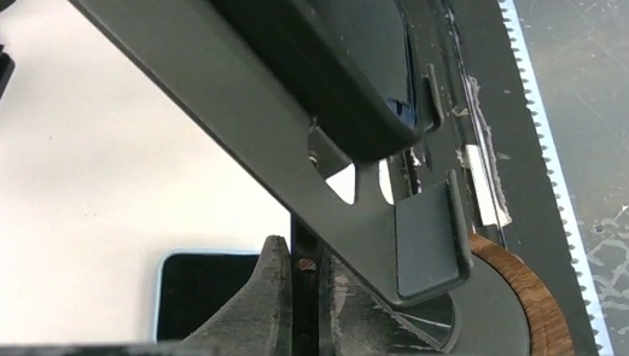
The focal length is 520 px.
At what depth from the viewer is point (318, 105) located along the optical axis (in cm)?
10.4

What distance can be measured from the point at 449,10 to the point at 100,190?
0.342 metres

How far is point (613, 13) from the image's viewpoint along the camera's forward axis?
0.502 m

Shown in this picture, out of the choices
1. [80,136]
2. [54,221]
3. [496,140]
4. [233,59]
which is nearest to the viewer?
[233,59]

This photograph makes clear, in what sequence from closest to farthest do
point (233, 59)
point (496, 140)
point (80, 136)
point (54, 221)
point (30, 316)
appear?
point (233, 59)
point (30, 316)
point (54, 221)
point (80, 136)
point (496, 140)

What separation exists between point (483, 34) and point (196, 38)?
43.9 cm

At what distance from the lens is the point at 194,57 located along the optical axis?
8.7 centimetres

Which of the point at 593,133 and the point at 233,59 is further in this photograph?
the point at 593,133

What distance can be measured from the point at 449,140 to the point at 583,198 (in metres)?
0.120

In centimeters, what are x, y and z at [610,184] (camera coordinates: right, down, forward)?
(24.8, 0.5, 43.5)

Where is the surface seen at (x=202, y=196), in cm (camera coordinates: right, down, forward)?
(-8.6, 1.4, 39.8)

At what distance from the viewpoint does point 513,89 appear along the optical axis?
458mm

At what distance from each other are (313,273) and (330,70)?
0.146 ft

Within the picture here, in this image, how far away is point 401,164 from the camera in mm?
429

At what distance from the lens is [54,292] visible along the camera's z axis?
36.2 centimetres

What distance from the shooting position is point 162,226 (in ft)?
1.268

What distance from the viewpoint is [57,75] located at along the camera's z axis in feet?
1.383

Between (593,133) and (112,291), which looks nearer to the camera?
(112,291)

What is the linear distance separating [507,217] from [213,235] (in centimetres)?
23.1

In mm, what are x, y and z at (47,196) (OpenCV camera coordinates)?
(-198, 13, 386)

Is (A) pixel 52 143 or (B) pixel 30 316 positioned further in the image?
(A) pixel 52 143

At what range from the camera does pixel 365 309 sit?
92mm
